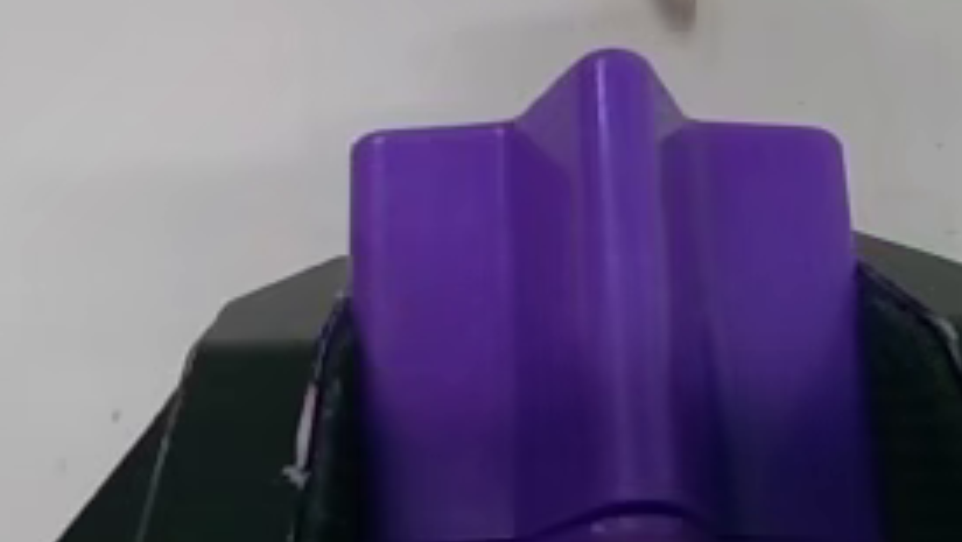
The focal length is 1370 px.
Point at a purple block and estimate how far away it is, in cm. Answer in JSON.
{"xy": [606, 316], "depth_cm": 7.7}
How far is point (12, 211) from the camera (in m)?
0.112
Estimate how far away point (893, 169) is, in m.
0.112
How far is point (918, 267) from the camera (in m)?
0.087
